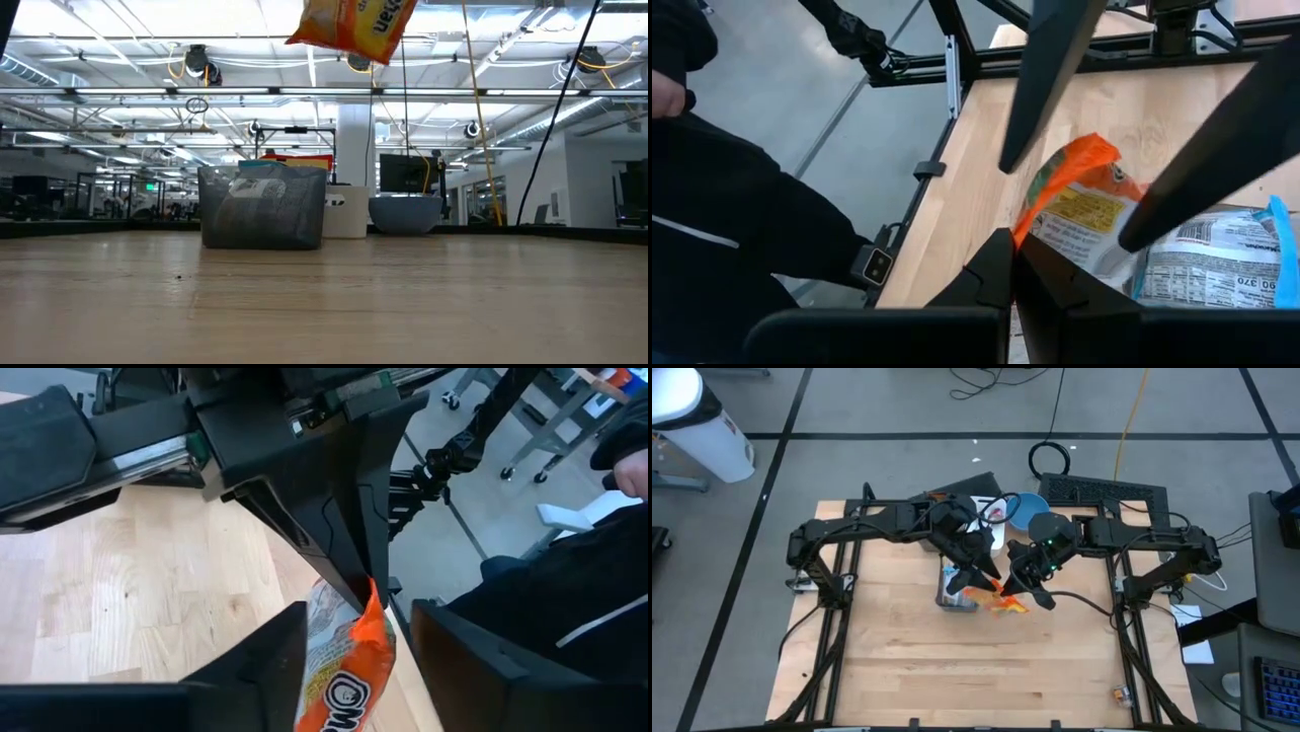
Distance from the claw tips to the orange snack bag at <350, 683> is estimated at 2.4 cm.
